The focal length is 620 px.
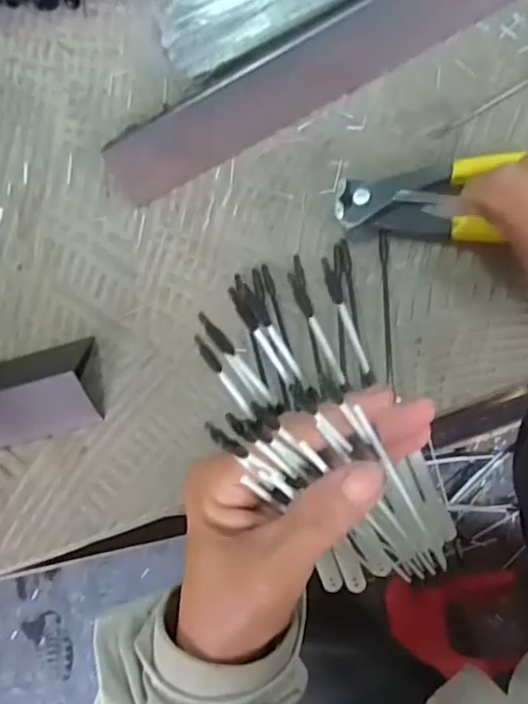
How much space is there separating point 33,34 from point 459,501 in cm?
90.1

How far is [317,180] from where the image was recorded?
35.2 centimetres

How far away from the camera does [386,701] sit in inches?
18.15

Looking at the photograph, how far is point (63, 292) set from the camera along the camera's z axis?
391 mm

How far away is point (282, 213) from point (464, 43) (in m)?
0.136

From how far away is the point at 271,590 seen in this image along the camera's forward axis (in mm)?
216

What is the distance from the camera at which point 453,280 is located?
0.317m

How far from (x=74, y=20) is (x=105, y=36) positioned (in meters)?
0.028

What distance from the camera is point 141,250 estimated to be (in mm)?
380

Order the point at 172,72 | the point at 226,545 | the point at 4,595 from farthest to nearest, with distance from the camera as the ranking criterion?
1. the point at 4,595
2. the point at 172,72
3. the point at 226,545

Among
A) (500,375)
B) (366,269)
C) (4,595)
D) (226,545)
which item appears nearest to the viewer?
(226,545)

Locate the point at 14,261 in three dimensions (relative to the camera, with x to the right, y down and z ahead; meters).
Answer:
(-0.150, -0.054, 0.406)

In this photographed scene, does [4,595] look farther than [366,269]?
Yes

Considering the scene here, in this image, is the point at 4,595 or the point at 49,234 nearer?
the point at 49,234

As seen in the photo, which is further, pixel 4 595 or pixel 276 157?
pixel 4 595

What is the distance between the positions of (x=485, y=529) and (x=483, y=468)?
0.105m

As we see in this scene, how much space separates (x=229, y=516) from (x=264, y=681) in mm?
77

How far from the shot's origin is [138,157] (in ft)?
1.223

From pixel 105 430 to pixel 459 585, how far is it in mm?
701

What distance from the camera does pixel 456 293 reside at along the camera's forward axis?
12.39 inches

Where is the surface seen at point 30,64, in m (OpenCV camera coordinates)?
(-0.149, -0.186, 0.441)

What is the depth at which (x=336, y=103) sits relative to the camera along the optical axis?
36.1 cm

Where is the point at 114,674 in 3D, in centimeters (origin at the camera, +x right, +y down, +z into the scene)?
(-6.1, 13.5, 25.9)
